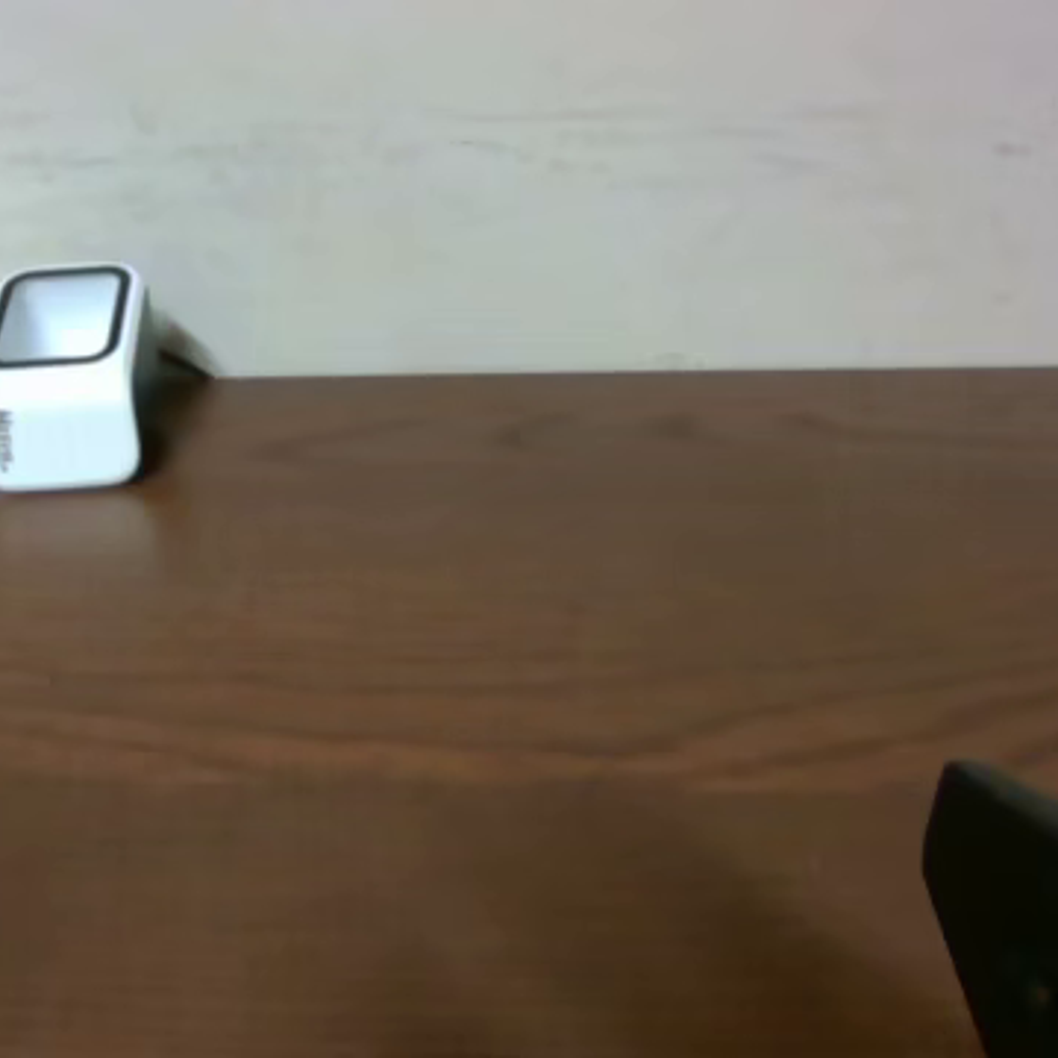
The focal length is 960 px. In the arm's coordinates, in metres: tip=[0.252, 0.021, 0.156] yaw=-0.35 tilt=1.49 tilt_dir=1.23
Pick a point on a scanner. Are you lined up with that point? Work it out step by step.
Scanner: at (60, 374)
Spot straight below the gripper: below the picture
Offset right in the picture ≈ -0.185 m
Offset up in the picture ≈ 0.378 m
Picture right, in the arm's axes = (cos(yaw), sin(yaw)) = (cos(-0.35), sin(-0.35)) = (0.939, -0.343)
Picture up, in the arm's axes = (-sin(yaw), cos(yaw)) = (0.343, 0.939)
Move = offset right × picture right + offset up × picture up = -0.185 × (0.939, -0.343) + 0.378 × (0.343, 0.939) = (-0.044, 0.418) m
Goal = tip + move = (0.252, 0.021) + (-0.044, 0.418) = (0.208, 0.439) m
Distance to move = √((-0.044)² + 0.418²) = 0.420 m
Lined up (within 0.02 m)? 0.420 ≥ 0.02, so no
